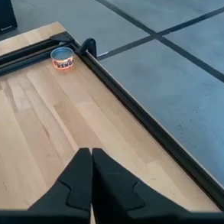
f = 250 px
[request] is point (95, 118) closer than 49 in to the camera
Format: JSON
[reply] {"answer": true}
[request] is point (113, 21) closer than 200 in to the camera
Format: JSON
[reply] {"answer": true}
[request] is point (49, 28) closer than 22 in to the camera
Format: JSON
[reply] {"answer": false}
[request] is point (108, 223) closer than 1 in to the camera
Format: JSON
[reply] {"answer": false}
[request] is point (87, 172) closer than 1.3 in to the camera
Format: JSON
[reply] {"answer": false}
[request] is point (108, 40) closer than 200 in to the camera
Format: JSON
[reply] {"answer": true}
